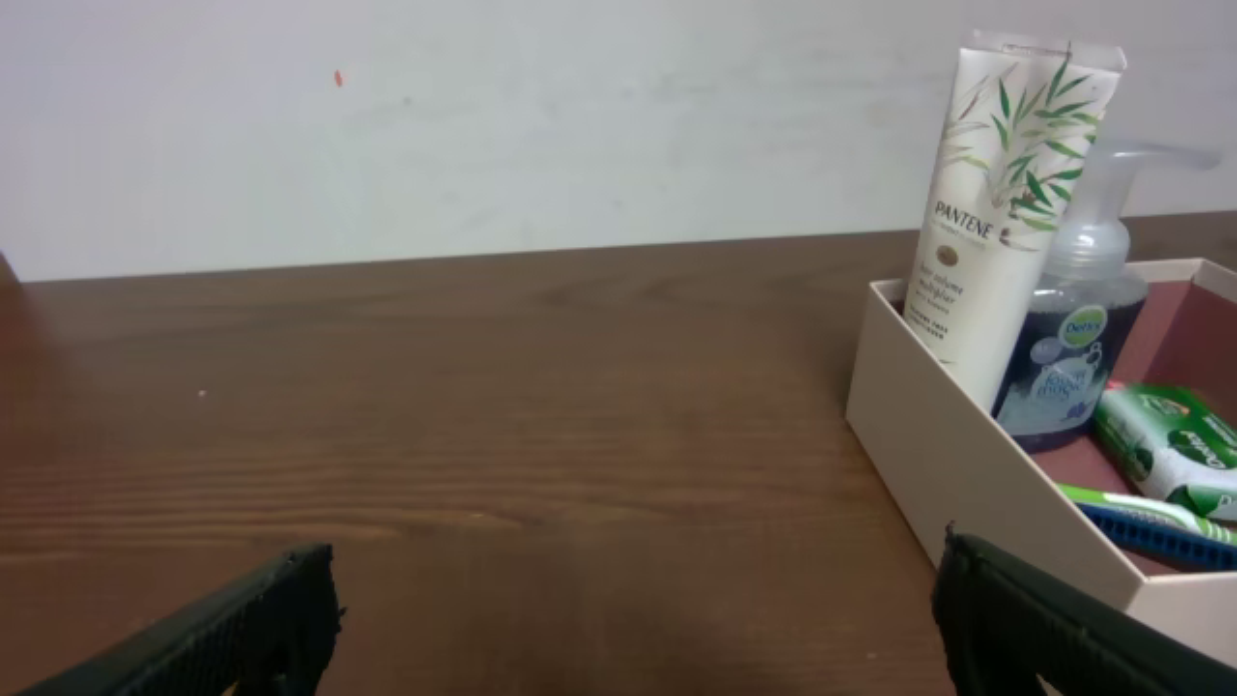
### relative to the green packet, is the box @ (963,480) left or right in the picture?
Left.

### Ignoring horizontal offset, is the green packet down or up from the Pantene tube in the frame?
Down.

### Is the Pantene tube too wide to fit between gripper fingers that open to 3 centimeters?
Yes.

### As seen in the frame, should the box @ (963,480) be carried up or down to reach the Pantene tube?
Up.

